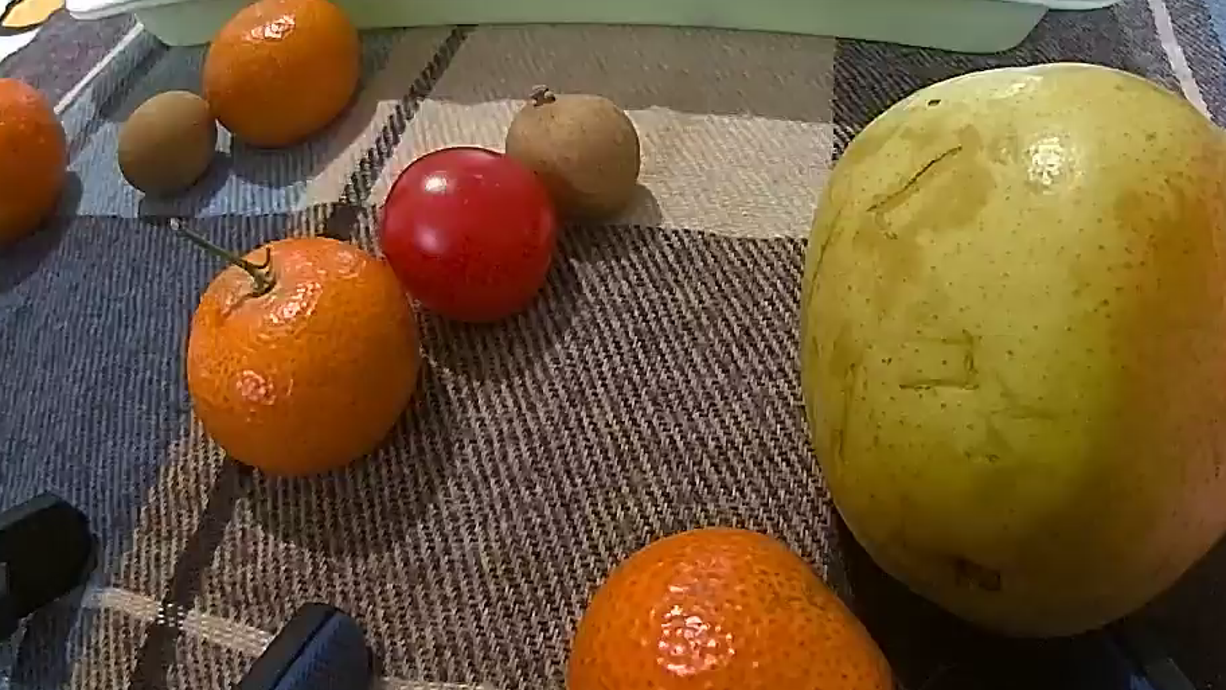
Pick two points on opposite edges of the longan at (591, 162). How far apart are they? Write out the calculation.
Physical size ≈ 2.7 cm
Edge pixels: (533, 96), (628, 205)
Size in the image = √((628 − 533)² + (205 − 96)²) = 145 px
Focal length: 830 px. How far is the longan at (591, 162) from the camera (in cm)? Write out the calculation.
Depth = focal length × physical size / size in the image = 830 × 2.7 / 145 = 15.5 cm
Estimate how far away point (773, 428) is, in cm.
13.0
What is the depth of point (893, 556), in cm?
9.3
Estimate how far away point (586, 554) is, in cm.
11.7
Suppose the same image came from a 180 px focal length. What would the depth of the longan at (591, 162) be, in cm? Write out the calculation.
Depth = focal length × physical size / size in the image = 180 × 2.7 / 145 = 3.4 cm
